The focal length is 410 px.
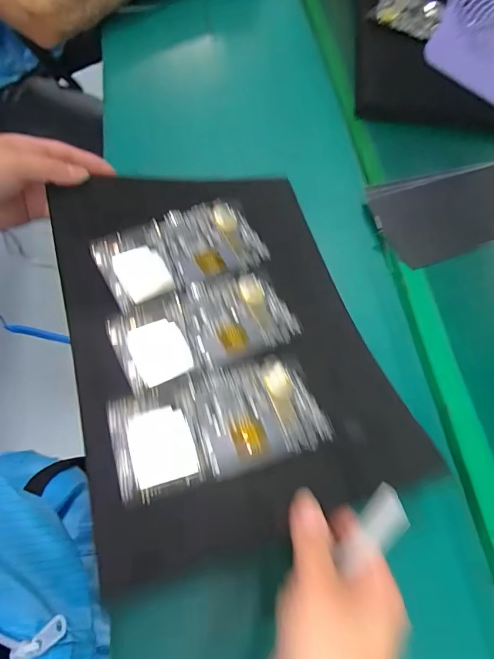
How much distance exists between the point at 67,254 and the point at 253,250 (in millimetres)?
169

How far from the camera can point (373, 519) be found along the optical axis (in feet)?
0.816

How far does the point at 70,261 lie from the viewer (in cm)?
35.1

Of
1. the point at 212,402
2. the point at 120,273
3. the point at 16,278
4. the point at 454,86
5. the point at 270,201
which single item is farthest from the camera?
the point at 16,278

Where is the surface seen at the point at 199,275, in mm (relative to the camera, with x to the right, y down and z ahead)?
(-44, -49, 376)

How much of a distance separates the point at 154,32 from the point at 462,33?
0.398 meters

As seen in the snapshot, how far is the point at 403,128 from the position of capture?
1.640 ft

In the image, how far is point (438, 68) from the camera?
0.506 meters

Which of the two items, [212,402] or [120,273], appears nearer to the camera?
[212,402]

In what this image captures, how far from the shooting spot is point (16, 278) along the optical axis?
112.5 centimetres

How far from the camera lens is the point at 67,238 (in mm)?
357

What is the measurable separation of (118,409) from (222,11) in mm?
602

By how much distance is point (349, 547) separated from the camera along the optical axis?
247 mm

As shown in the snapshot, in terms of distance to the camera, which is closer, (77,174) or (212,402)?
(212,402)

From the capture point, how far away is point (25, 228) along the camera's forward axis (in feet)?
3.724

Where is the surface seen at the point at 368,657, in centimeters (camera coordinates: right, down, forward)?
(6.1, 16.4, 20.7)

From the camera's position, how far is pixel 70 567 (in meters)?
0.277

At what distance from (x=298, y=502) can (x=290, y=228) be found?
28.0 centimetres

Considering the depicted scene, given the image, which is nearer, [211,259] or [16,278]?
[211,259]

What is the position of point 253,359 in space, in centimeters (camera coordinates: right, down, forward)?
(0.5, 2.5, 34.6)

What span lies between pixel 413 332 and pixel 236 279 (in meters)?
0.186

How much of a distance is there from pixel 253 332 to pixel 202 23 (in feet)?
1.637

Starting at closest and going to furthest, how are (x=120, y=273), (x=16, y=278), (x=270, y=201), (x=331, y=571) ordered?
(x=331, y=571)
(x=120, y=273)
(x=270, y=201)
(x=16, y=278)
